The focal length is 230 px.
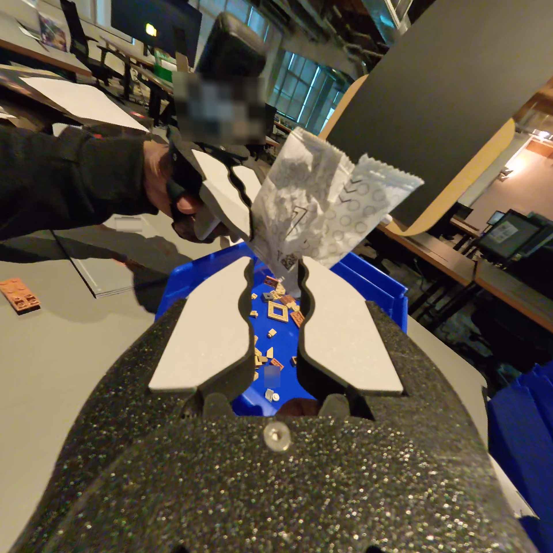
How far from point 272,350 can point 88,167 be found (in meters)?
0.28

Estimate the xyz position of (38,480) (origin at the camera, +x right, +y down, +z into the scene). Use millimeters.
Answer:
(-153, 132, 150)

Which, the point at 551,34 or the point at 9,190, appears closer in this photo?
the point at 9,190

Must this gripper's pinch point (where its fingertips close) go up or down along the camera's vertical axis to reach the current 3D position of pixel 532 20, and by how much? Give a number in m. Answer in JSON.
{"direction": "up", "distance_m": 0.406}

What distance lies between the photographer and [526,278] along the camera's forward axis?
1855mm

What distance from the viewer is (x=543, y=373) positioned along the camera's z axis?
1.117 ft

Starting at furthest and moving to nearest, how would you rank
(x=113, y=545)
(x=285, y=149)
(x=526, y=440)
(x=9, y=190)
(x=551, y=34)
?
1. (x=551, y=34)
2. (x=526, y=440)
3. (x=9, y=190)
4. (x=285, y=149)
5. (x=113, y=545)

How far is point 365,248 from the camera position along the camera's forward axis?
328.7 centimetres

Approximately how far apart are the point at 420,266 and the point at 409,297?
1.30 m

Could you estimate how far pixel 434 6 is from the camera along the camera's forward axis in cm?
46.3

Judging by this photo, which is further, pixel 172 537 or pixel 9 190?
pixel 9 190

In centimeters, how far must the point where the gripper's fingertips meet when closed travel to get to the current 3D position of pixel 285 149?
7.2

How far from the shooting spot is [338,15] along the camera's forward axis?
499.0 cm

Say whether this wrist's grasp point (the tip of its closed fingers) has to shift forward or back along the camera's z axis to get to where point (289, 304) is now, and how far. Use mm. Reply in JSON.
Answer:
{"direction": "forward", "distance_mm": 227}

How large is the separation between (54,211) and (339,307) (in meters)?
0.30

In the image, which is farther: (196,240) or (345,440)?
(196,240)

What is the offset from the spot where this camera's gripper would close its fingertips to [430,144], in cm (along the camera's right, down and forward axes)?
(28.0, -23.0, 27.9)

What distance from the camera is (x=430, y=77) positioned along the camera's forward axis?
0.44m

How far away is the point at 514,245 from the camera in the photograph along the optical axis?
1694mm

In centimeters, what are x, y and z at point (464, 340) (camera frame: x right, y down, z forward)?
(182.7, 61.9, 225.2)

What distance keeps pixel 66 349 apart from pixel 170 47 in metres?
6.89

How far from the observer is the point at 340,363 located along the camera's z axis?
0.07 meters

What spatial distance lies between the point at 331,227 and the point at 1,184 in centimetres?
29.4

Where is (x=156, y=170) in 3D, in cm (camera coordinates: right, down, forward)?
(-12.2, -10.8, 23.5)

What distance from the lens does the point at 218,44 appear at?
0.580 ft

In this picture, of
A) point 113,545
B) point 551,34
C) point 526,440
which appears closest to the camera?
point 113,545
